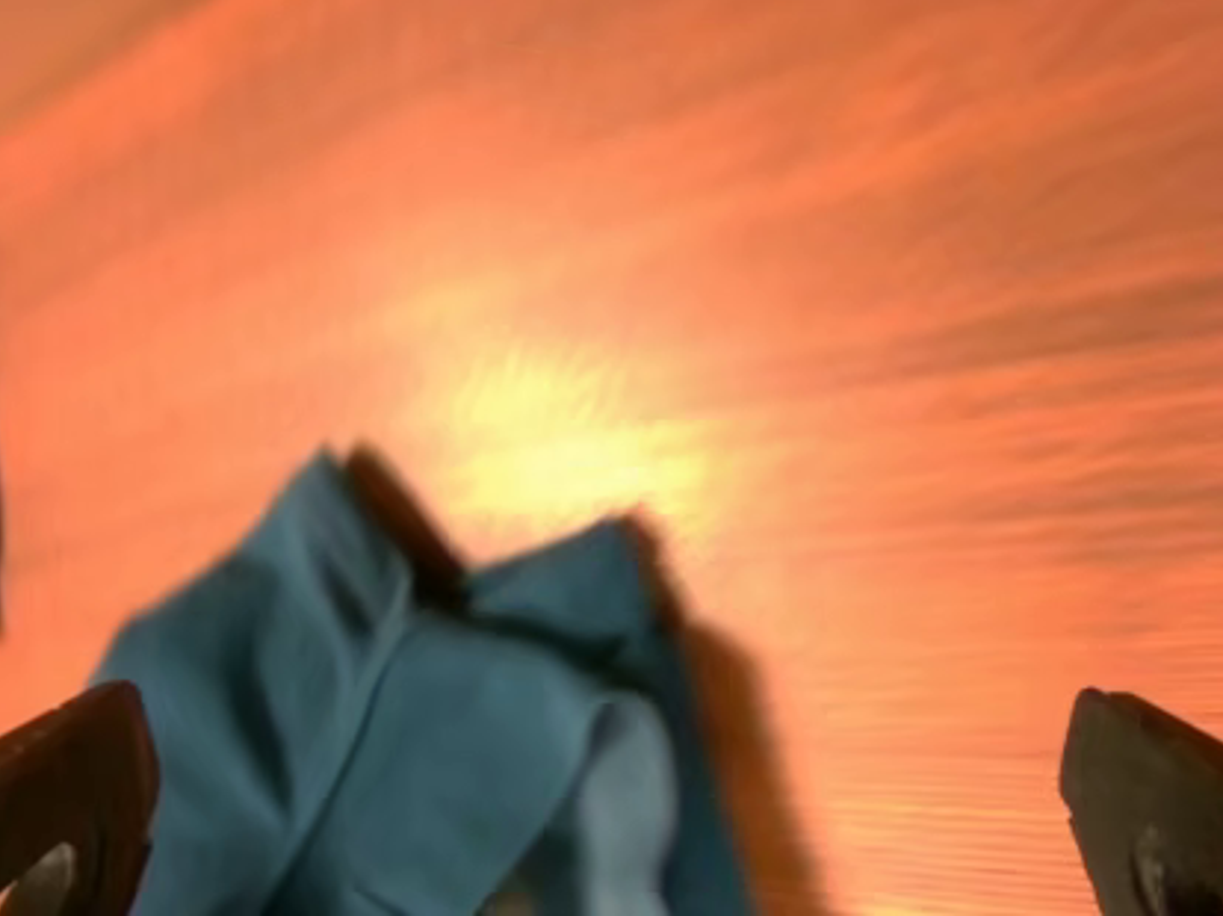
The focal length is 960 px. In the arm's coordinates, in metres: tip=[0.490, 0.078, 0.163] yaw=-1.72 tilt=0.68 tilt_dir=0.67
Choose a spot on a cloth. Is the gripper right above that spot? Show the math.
Cloth: at (412, 749)
Where the gripper would land: (985, 527)
Error right in the picture ≈ -0.179 m
Error up in the picture ≈ -0.085 m
Picture right, in the arm's axes = (cos(yaw), sin(yaw)) = (cos(-1.72), sin(-1.72)) = (-0.149, -0.989)
Picture up, in the arm's axes = (-sin(yaw), cos(yaw)) = (0.989, -0.149)
Move = error right × picture right + error up × picture up = -0.179 × (-0.149, -0.989) + (-0.085) × (0.989, -0.149) = (-0.057, 0.190) m
Goal = tip + move = (0.490, 0.078) + (-0.057, 0.190) = (0.433, 0.268) m
Length of the move = √((-0.057)² + 0.190²) = 0.198 m
Lined up (within 0.02 m)? 0.198 ≥ 0.02, so no
